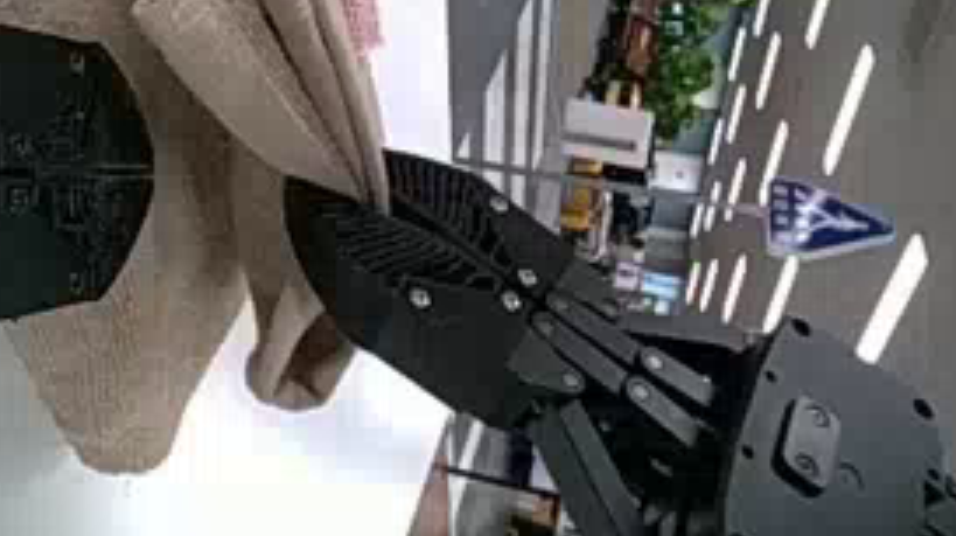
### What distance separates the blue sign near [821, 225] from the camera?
3125 millimetres from the camera.

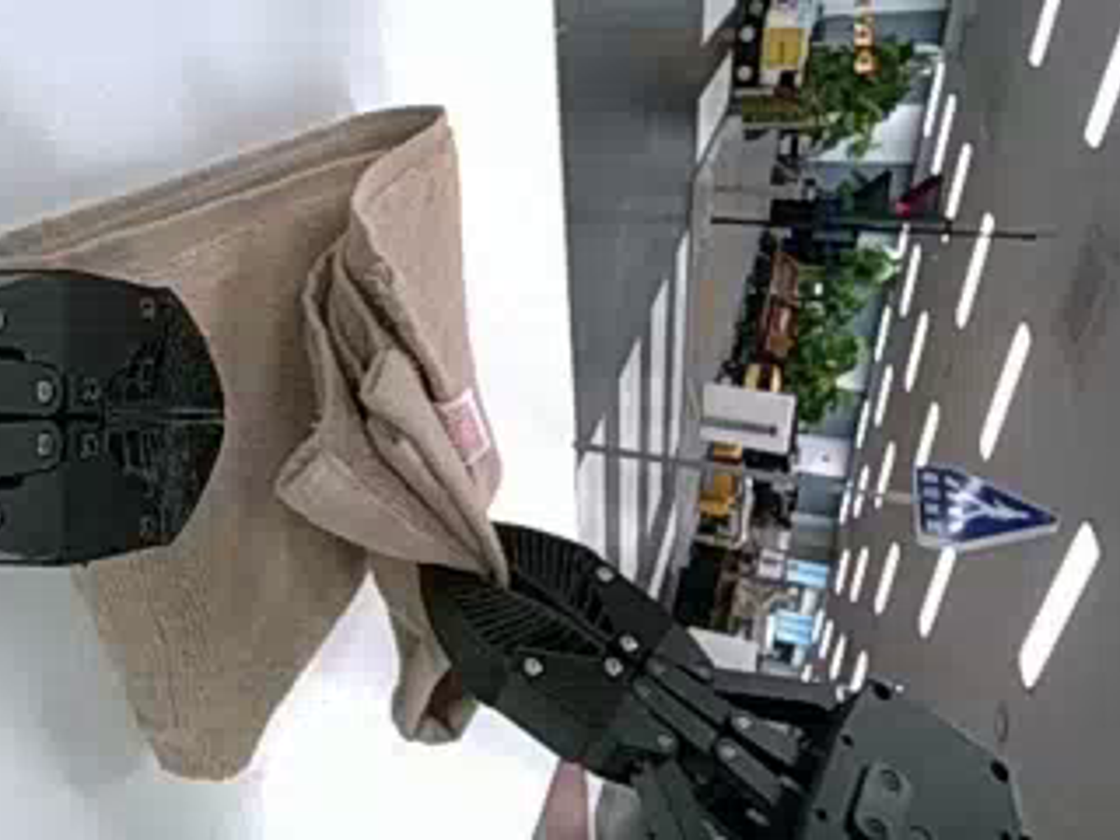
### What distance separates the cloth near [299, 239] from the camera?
224 millimetres from the camera.

